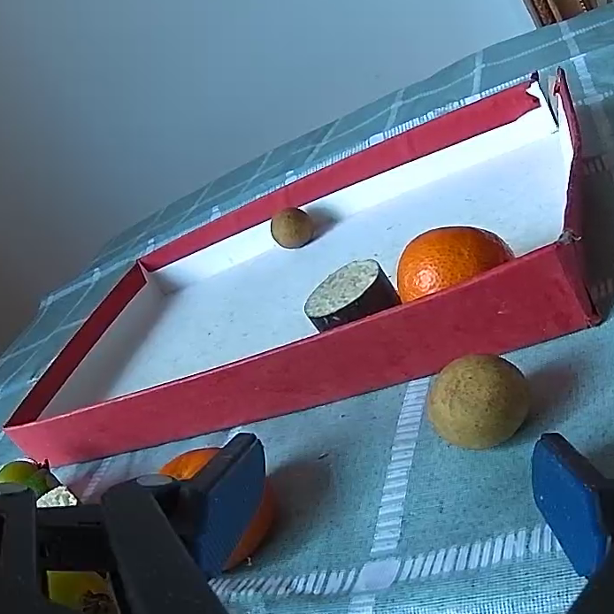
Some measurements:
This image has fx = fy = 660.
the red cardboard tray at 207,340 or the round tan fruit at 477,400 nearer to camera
round tan fruit

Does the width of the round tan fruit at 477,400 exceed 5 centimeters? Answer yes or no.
no

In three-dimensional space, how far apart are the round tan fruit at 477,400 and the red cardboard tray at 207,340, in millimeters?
220

